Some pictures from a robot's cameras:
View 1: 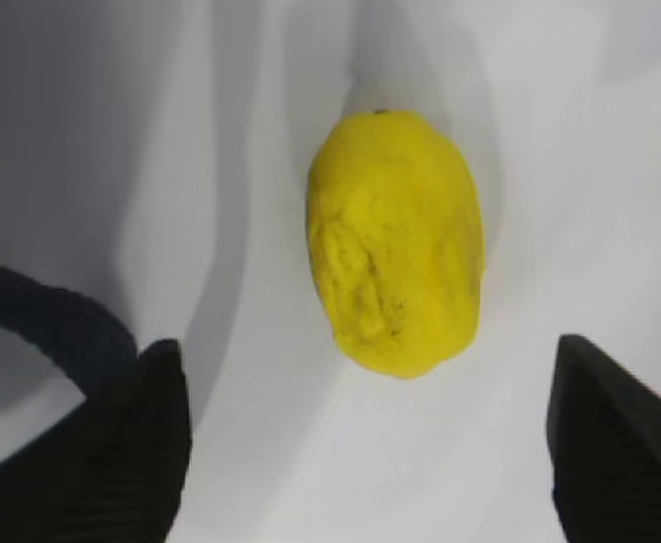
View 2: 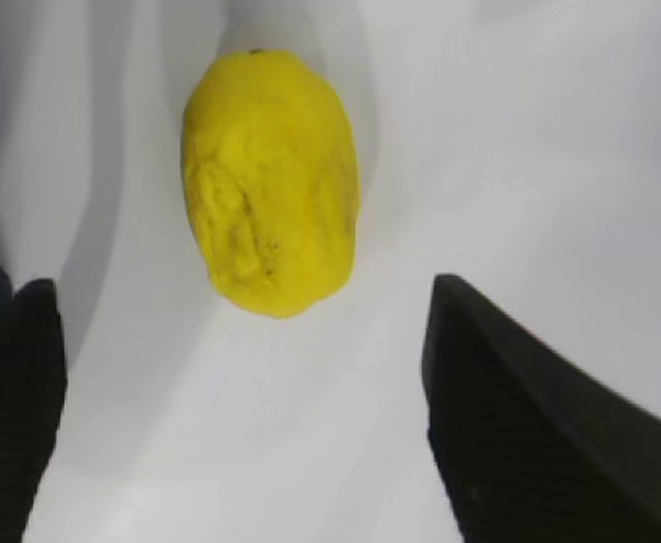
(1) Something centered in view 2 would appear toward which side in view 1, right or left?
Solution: right
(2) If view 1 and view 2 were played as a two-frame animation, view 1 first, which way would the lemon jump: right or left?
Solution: left
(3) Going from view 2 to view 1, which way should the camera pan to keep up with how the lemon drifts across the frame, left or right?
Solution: right
